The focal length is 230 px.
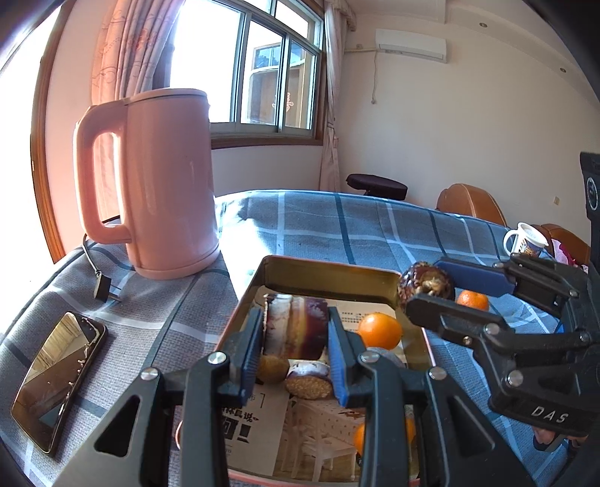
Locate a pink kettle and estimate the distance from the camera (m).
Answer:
(165, 184), 0.221 m

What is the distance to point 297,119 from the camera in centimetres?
191.9

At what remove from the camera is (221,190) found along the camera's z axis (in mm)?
1253

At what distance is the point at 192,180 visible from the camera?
246 mm

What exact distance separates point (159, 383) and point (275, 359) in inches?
3.89

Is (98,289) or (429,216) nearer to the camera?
(98,289)

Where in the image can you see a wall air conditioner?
[411,45]

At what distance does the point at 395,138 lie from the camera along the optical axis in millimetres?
2075

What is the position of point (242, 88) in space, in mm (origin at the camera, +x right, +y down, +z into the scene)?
(-322, -1052, 1129)

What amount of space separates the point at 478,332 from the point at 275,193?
38.0 centimetres

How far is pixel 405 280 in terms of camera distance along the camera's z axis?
12.1 cm

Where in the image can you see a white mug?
(525, 240)

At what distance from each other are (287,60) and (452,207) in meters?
1.75

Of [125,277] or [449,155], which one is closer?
[125,277]

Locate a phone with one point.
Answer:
(56, 378)

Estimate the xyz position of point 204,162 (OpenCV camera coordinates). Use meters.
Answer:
(-0.112, -0.119, 0.256)

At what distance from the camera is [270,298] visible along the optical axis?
0.366 feet

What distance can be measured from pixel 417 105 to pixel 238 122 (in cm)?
191.1

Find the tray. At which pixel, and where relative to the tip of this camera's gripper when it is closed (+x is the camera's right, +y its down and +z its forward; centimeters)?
(326, 272), offset (3.5, -1.8, 11.0)

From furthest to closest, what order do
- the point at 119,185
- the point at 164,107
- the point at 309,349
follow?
the point at 119,185, the point at 164,107, the point at 309,349

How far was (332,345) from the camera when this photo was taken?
0.310 ft

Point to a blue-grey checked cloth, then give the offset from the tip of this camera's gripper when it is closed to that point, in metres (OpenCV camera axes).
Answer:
(338,225), offset (0.075, -0.087, 0.250)

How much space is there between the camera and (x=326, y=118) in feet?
6.77
